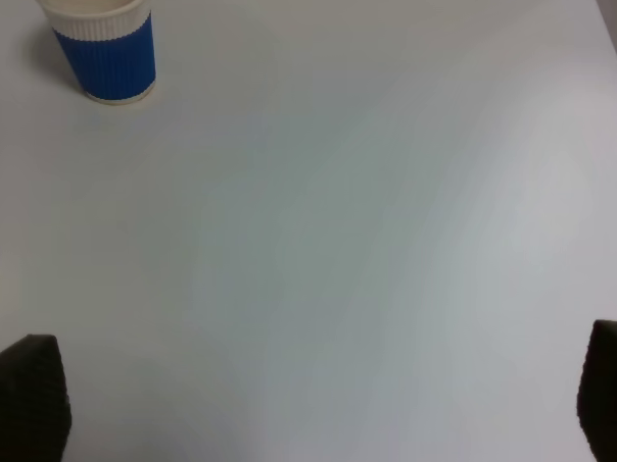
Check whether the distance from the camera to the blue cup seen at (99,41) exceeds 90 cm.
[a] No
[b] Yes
[a]
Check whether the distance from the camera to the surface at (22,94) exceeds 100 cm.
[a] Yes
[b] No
[b]
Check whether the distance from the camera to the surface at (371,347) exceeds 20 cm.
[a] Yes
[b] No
[a]
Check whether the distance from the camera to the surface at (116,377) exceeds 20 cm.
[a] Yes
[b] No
[a]
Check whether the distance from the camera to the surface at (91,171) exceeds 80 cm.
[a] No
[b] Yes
[a]
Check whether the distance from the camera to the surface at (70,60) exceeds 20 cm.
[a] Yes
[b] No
[a]
